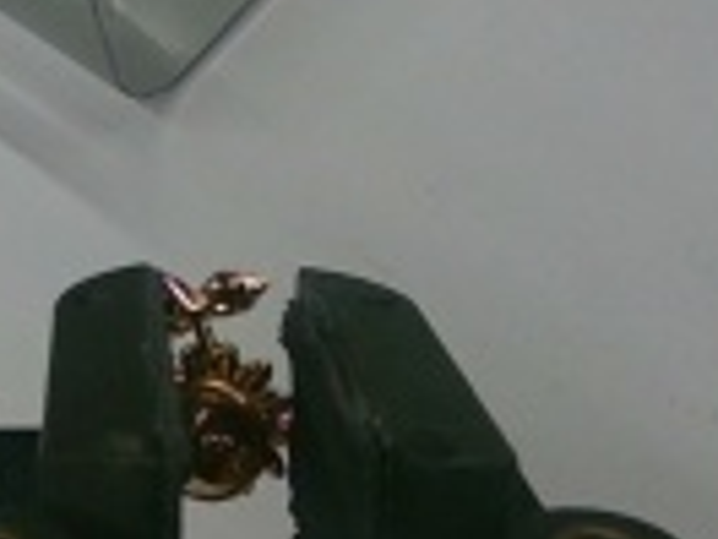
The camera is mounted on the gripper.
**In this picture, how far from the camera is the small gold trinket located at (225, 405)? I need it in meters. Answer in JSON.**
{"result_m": 0.10}

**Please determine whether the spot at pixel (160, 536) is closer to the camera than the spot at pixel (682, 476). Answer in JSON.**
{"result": true}

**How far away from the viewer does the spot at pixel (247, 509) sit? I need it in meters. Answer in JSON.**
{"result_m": 0.21}

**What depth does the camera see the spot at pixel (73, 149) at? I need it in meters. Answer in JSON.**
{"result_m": 0.24}

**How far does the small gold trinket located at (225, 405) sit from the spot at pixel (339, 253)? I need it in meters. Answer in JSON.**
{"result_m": 0.13}

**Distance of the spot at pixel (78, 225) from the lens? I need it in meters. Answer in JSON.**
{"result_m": 0.23}

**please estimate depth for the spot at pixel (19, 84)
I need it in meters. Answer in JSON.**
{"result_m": 0.25}

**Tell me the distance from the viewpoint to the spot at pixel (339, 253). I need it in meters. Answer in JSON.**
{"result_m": 0.23}

